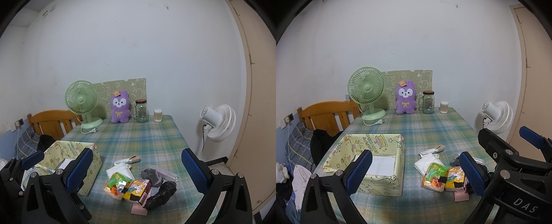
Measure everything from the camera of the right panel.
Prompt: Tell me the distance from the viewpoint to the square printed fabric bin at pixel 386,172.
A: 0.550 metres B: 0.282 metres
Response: B

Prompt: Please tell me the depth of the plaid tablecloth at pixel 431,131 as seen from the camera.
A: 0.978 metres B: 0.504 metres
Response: B

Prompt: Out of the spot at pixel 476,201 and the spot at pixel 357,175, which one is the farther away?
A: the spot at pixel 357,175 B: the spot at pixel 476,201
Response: B

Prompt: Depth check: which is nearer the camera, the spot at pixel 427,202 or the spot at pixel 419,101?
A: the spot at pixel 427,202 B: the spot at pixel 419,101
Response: A

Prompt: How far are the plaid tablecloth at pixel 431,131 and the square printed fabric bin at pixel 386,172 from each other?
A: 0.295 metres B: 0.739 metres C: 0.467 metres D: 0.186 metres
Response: A

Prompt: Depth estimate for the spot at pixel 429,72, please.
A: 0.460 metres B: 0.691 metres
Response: B

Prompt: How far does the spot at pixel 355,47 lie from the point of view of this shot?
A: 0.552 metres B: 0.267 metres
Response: A

